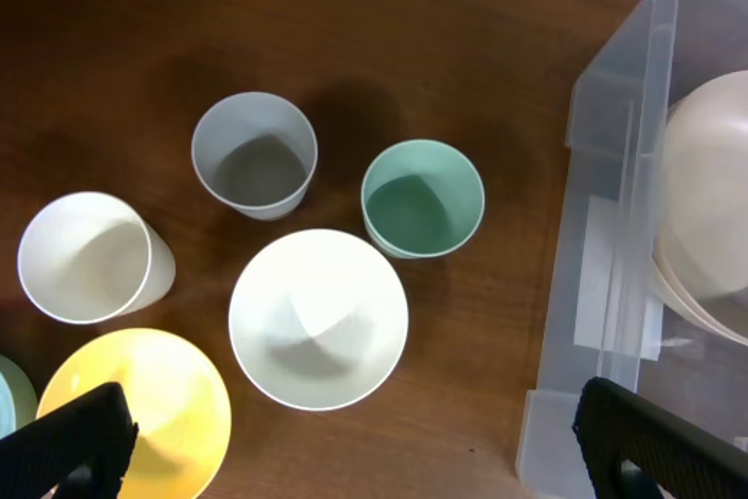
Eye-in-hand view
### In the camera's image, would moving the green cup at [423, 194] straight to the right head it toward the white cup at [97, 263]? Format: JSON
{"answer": "no"}

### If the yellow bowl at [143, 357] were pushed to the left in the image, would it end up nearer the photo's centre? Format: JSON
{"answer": "no"}

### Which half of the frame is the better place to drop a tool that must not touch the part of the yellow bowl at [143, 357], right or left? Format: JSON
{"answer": "right"}

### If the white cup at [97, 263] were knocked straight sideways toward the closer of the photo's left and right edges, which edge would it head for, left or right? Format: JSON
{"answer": "left"}

